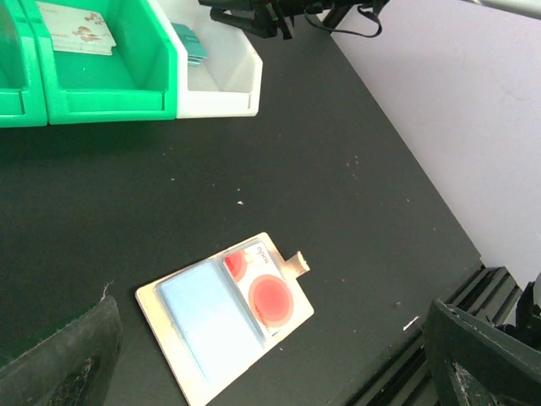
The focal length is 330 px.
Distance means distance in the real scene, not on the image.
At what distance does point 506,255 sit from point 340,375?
55.2 cm

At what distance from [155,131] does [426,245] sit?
0.460 meters

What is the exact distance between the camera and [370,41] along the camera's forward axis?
2.694ft

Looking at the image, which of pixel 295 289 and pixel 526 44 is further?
pixel 526 44

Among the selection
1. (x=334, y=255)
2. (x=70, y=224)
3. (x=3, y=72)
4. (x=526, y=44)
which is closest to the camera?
(x=70, y=224)

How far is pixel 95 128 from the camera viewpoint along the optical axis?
12.86 inches

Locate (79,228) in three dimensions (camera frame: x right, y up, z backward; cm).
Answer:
(-15.9, -1.9, -27.2)

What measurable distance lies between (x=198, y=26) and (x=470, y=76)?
0.560 meters

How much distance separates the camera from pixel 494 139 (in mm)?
670

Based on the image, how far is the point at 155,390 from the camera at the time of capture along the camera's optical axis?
0.244 meters

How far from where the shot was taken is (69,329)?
73 mm

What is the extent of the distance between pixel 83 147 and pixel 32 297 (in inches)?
5.61

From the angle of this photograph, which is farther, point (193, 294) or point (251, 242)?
point (251, 242)

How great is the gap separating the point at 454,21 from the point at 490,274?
525mm

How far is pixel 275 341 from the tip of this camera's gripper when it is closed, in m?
0.237

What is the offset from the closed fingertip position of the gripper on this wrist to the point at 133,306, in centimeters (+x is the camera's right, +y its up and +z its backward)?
(-11.2, -4.8, -16.9)

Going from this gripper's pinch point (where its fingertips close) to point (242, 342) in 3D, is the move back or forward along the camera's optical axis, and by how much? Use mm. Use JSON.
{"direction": "forward", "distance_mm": 197}

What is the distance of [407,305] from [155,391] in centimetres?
34.4

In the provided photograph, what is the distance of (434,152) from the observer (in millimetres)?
757

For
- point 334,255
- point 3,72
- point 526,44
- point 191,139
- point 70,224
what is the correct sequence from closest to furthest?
point 70,224
point 3,72
point 191,139
point 334,255
point 526,44

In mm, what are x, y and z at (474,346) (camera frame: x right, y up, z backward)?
(44, -31, -72)

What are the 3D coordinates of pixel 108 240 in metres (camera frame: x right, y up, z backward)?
(-0.139, -0.030, -0.280)

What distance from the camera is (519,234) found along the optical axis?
2.185 ft

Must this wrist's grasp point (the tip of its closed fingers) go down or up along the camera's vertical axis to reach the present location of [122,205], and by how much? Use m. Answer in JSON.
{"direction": "up", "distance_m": 0.033}

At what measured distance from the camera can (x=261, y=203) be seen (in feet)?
1.309

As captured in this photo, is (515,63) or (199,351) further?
(515,63)

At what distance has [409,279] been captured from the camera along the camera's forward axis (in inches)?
19.14
